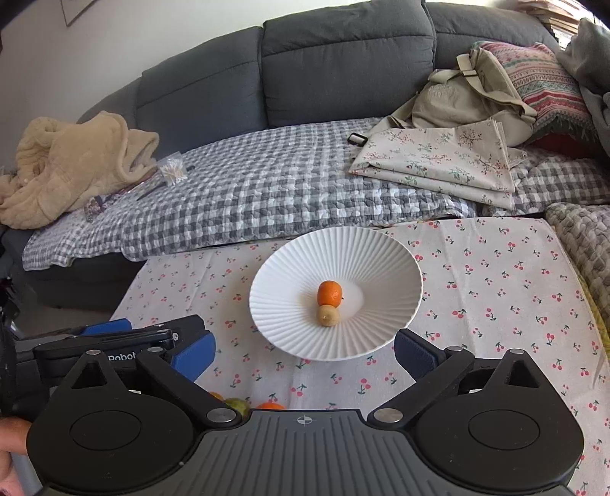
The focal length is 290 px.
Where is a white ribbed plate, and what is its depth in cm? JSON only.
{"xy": [381, 244], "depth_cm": 38.4}
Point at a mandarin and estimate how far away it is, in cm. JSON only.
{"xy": [330, 293], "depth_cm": 34.2}
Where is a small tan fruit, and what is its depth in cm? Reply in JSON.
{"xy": [327, 316], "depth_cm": 32.6}
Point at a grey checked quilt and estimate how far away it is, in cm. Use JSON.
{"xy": [267, 198], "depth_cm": 51.4}
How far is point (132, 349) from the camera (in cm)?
13.3
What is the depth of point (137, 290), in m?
0.498
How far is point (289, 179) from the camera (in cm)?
53.3
